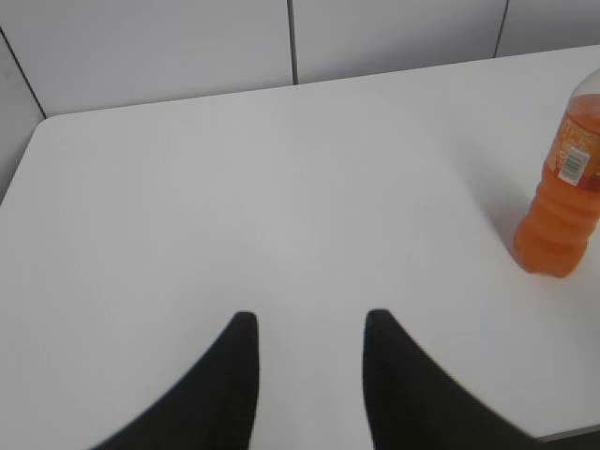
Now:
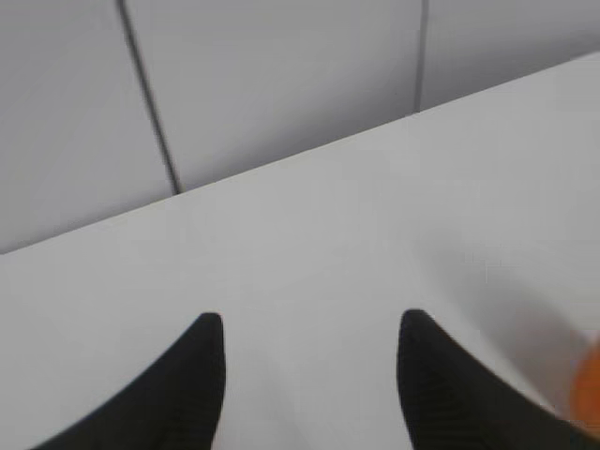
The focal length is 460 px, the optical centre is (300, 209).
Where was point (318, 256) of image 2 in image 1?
[378, 143]
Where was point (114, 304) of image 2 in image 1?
[248, 146]
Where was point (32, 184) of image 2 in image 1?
[201, 63]
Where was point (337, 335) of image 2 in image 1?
[379, 185]
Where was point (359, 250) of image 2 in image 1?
[406, 145]
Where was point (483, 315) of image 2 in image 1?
[470, 191]
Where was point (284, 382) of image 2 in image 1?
[342, 200]
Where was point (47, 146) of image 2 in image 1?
[216, 39]
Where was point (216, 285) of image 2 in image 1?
[310, 147]
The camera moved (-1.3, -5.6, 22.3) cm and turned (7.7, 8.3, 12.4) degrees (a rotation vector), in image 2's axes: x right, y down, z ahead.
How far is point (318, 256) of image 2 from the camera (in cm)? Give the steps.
Match in image 1: (378, 143)
Lens distortion: small
With the camera's turn undone = (378, 143) rotated by (-7.7, -8.3, -12.4) degrees = (302, 198)
Parallax in y = 198 − 256 = -58 px
Pixels from centre = 198 − 209 = -11 px
Depth = (focal length × move down − pixels from centre × move ahead) ÷ parallax = (460 × (-5.6) − (-11) × 22.3) ÷ (-58) = (-2576 − (-245.3)) ÷ (-58) = -2330.7 ÷ (-58) = 40.2 cm
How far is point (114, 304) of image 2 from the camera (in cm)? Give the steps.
Match in image 1: (248, 146)
Lens distortion: small
With the camera's turn undone = (248, 146) rotated by (-7.7, -8.3, -12.4) degrees = (174, 227)
Parallax in y = 227 − 304 = -77 px
Pixels from centre = 227 − 209 = 18 px
Depth = (focal length × move down − pixels from centre × move ahead) ÷ parallax = (460 × (-5.6) − 18 × 22.3) ÷ (-77) = (-2576 − 401.4) ÷ (-77) = -2977.4 ÷ (-77) = 38.7 cm
